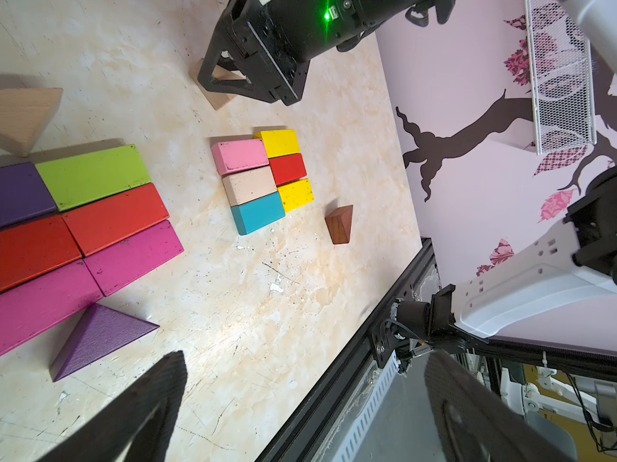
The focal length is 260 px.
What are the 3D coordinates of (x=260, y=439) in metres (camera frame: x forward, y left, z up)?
(0.274, 0.050, -0.202)

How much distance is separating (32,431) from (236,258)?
6.68 inches

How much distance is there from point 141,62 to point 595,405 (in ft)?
3.461

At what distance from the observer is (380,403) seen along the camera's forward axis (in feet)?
1.474

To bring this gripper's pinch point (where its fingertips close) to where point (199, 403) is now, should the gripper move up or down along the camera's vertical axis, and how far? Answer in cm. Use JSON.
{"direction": "down", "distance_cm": 9.5}

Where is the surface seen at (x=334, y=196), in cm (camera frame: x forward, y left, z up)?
(42.1, -4.2, 5.4)

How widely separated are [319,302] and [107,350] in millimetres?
249

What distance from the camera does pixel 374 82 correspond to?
59.3 centimetres

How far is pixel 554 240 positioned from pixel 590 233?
30 millimetres

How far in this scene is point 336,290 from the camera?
0.398m

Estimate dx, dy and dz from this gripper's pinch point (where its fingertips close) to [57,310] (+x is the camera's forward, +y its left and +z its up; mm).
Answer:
(58, 151, 2)

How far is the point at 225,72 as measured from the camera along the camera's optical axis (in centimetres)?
23.7

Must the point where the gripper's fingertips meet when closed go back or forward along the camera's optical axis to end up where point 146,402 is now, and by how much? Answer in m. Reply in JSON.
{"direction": "back", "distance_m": 0.019}

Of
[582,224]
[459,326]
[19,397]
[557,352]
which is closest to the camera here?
[19,397]

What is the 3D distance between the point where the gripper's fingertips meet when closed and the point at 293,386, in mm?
251

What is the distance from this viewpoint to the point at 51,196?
0.515ft

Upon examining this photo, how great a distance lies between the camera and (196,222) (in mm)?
241

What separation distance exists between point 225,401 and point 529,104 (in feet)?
2.465

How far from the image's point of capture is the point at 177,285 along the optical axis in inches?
8.80

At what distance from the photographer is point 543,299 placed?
0.911 ft

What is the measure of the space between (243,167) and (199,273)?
110 mm

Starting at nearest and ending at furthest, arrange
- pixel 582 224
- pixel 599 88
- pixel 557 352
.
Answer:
1. pixel 582 224
2. pixel 599 88
3. pixel 557 352

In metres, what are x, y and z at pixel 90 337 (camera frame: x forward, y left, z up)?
(0.155, 0.132, -0.060)

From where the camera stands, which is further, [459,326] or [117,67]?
[459,326]

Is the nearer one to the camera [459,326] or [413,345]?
[459,326]

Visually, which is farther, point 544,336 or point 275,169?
point 544,336

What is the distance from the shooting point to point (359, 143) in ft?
1.660
